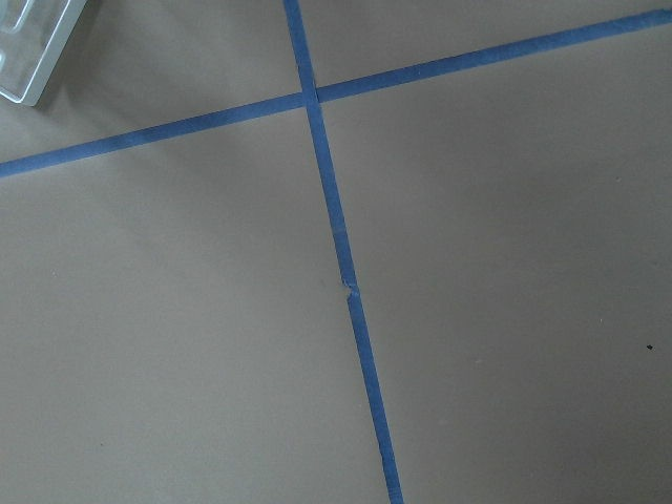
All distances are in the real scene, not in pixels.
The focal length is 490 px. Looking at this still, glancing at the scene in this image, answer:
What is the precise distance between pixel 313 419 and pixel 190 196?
0.184 m

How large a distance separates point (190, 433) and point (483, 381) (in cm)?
22.0

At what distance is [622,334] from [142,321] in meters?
0.340

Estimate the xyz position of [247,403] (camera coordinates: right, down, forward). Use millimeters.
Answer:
(-66, 110, 361)

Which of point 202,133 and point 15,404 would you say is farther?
point 15,404

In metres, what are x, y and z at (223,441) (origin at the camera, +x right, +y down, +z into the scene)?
(-0.085, 0.140, 0.366)

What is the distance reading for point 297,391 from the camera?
357 millimetres

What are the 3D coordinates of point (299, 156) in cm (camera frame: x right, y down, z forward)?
(-2.5, -6.7, 33.4)

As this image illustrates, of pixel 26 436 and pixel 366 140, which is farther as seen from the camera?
pixel 26 436

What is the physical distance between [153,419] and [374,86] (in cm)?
29.0

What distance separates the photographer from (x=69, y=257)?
354 mm

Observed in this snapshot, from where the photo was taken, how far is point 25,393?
37.1 cm

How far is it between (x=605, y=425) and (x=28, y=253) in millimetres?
433

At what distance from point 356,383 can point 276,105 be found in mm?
203

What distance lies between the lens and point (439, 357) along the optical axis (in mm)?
347

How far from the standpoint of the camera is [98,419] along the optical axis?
0.370 meters

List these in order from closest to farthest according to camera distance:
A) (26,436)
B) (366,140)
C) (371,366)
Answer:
1. (366,140)
2. (371,366)
3. (26,436)

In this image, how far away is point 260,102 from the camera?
1.085 ft

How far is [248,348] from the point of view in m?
0.355

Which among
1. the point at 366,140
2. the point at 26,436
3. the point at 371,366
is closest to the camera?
the point at 366,140

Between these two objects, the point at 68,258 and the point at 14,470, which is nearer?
the point at 68,258

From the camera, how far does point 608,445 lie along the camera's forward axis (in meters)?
0.348

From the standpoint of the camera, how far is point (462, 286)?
0.339m
